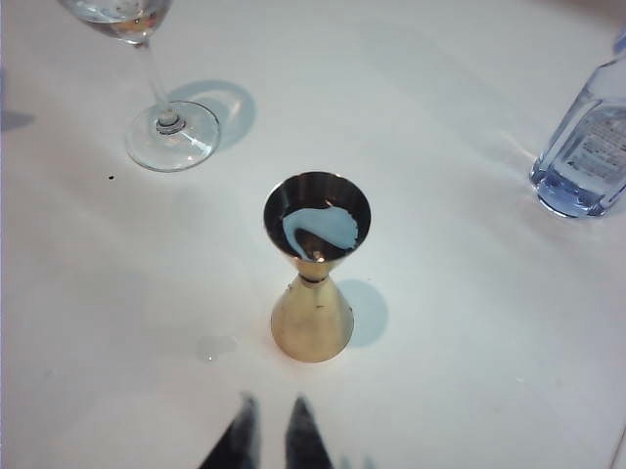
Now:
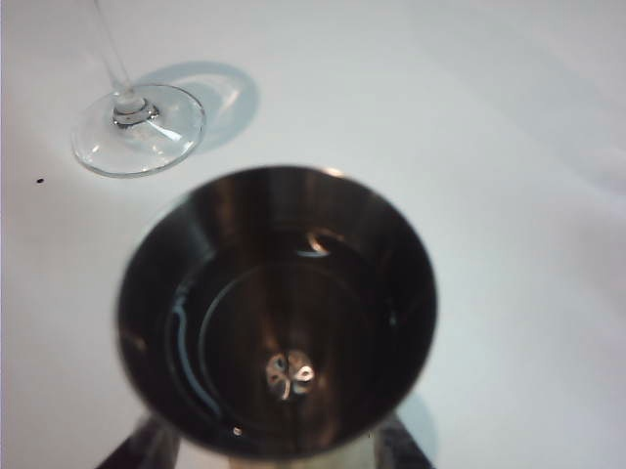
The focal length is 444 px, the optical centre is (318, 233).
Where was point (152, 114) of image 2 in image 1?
[183, 126]
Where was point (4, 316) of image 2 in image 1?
[110, 267]
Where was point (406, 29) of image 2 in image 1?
[359, 49]
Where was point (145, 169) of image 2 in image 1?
[183, 166]
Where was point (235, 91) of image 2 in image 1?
[237, 102]
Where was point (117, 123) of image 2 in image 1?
[160, 132]
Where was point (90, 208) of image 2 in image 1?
[151, 194]
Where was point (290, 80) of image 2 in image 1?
[276, 93]
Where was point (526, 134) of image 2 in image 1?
[442, 129]
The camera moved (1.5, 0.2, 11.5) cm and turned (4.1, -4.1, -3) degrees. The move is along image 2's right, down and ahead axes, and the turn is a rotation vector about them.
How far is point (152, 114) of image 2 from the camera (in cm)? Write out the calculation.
In image 1: (183, 126)
Lens distortion: small
Corrected for the turn = (183, 126) rotated by (-4.1, 4.1, 3) degrees = (223, 155)
Parallax in x = 223 - 152 = 71 px
Pixels from centre = 223 - 318 = -95 px
Depth = (focal length * move right - pixels from centre * move ahead) / parallax = (444 * 1.5 - (-95) * 11.5) / 71 = (666 - (-1092.5)) / 71 = 1758.5 / 71 = 24.8 cm
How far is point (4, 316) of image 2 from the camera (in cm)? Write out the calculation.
In image 1: (110, 267)
Lens distortion: small
Corrected for the turn = (110, 267) rotated by (-4.1, 4.1, 3) degrees = (144, 288)
Parallax in x = 144 - 4 = 140 px
Pixels from centre = 144 - 318 = -174 px
Depth = (focal length * move right - pixels from centre * move ahead) / parallax = (444 * 1.5 - (-174) * 11.5) / 140 = (666 - (-2001)) / 140 = 2667 / 140 = 19.1 cm
